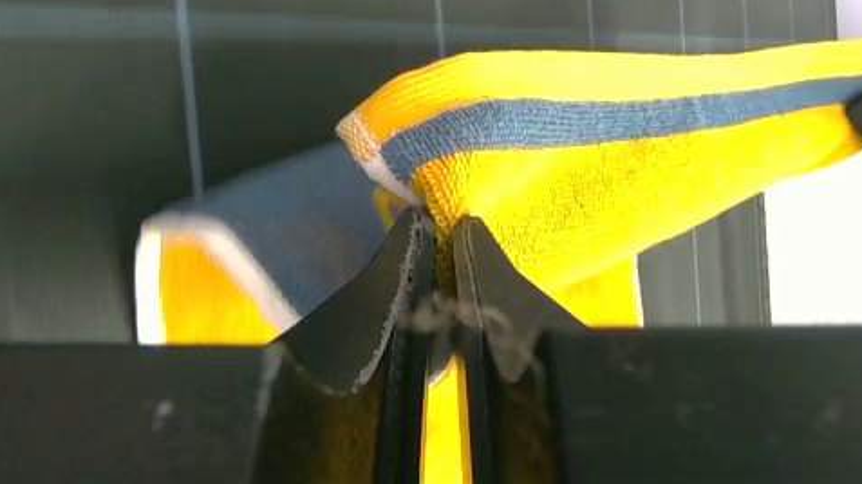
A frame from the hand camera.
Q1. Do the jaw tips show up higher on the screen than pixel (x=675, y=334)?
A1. Yes.

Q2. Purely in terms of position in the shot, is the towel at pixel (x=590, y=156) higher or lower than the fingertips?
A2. The towel at pixel (x=590, y=156) is higher in the shot.

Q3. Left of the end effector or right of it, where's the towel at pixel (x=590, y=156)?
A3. Right, that's it.

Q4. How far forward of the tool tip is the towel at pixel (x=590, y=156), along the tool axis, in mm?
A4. Roughly 32 millimeters.

